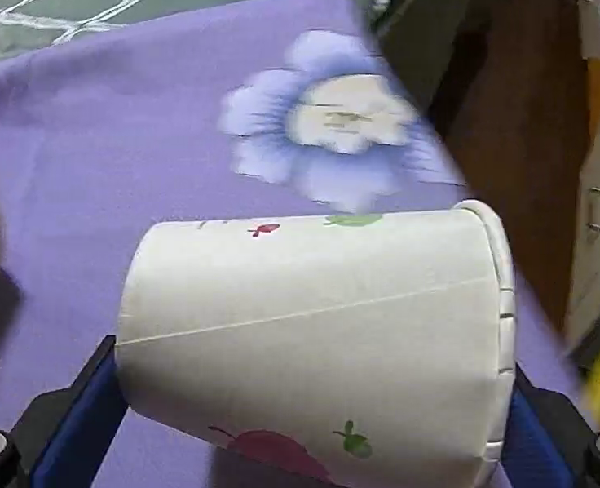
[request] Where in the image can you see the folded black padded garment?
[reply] I can't see the folded black padded garment here.
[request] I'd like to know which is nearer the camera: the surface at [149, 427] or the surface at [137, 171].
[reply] The nearer one is the surface at [149, 427].
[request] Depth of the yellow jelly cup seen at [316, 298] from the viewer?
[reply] This photo doesn't show any yellow jelly cup.
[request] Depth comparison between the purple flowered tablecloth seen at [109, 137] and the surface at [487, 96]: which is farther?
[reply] The surface at [487, 96] sits farther back.
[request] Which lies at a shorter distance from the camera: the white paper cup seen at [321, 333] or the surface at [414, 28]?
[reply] The white paper cup seen at [321, 333] is closer to the camera.
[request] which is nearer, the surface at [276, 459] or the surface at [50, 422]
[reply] The surface at [50, 422] is closest.
